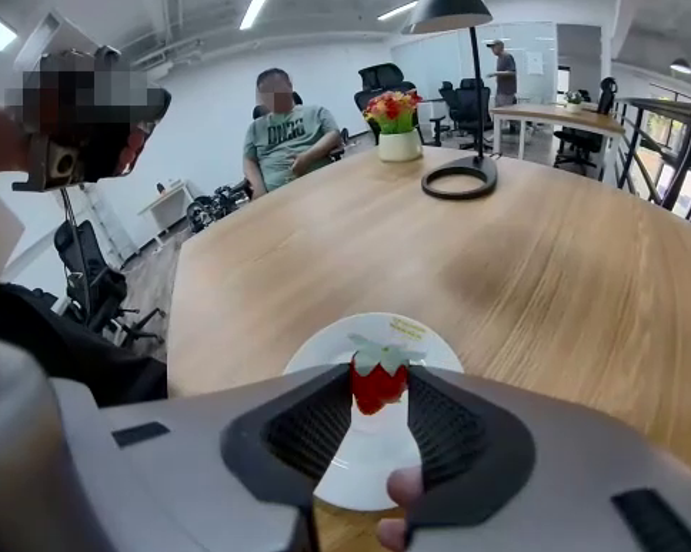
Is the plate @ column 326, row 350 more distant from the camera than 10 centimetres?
yes
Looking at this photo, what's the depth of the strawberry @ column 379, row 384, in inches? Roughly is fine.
It's 4 inches away.
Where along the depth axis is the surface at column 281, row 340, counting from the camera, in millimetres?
I'd say 224 millimetres.
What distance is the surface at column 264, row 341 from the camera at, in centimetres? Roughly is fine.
I'd estimate 23 centimetres.
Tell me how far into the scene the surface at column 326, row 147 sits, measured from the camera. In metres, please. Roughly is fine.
Maybe 1.07 metres.
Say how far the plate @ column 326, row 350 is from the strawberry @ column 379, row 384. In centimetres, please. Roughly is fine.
approx 9 centimetres
